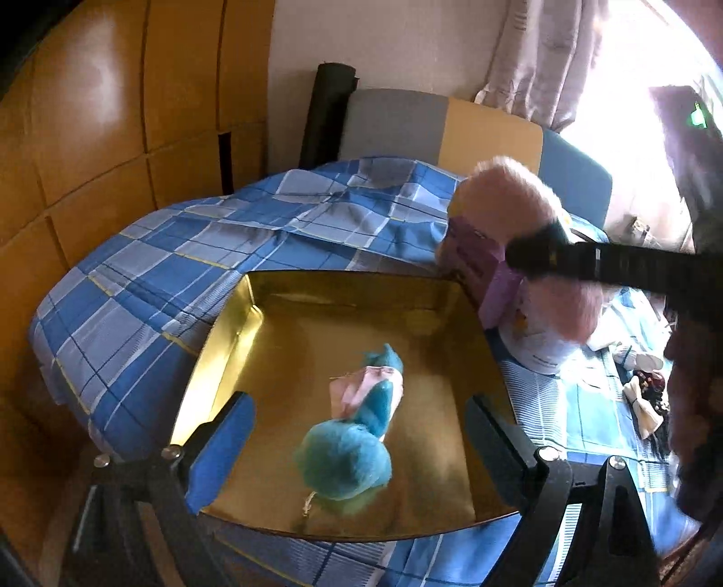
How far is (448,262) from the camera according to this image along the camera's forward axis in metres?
0.35

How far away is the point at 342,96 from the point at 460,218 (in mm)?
988

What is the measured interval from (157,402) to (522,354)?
0.44m

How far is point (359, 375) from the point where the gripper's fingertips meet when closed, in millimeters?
109

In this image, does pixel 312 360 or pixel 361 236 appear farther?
pixel 361 236

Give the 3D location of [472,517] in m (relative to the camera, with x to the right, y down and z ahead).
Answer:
(0.099, 0.175, 0.178)

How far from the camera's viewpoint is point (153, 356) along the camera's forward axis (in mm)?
272

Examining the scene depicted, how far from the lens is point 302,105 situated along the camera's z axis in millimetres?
1050

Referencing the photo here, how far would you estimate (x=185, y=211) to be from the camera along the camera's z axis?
0.59 meters

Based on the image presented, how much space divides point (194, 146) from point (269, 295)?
0.90m

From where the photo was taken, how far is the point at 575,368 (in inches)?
12.37

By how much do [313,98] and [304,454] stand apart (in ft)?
4.21

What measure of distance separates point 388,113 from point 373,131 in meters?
0.10

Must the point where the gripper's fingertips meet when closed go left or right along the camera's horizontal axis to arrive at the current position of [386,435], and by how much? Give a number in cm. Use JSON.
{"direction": "right", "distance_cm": 2.5}

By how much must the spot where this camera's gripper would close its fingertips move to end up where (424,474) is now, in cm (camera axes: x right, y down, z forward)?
(5.9, 10.5, 8.0)

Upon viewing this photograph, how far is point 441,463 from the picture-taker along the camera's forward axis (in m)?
0.22

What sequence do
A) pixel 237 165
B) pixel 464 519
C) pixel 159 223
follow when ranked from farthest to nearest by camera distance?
pixel 237 165 → pixel 159 223 → pixel 464 519

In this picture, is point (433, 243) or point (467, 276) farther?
point (433, 243)

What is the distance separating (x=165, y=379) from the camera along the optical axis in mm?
253

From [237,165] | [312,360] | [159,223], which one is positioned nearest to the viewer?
[312,360]

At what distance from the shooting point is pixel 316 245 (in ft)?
1.53

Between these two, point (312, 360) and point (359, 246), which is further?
point (359, 246)

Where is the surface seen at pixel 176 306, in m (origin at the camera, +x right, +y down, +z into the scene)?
(-0.263, -0.013, 0.340)

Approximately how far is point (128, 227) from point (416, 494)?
33.59 inches

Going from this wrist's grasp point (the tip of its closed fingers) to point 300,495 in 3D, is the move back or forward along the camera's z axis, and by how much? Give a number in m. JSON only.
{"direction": "forward", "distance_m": 0.061}

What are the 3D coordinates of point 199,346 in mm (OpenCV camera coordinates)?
(-192, 38, 296)

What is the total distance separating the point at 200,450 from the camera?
0.07m
